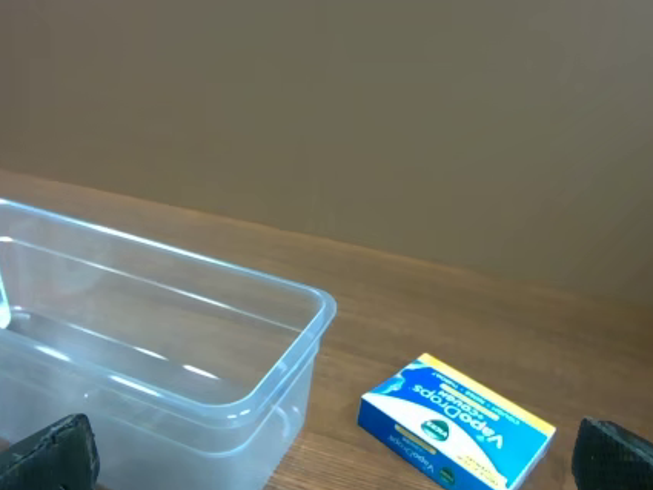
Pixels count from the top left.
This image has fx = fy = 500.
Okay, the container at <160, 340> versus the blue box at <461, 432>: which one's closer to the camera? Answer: It's the blue box.
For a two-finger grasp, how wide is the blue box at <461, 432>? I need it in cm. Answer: Maybe 10.9 cm.
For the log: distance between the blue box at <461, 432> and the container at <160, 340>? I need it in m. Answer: Close to 0.239 m.
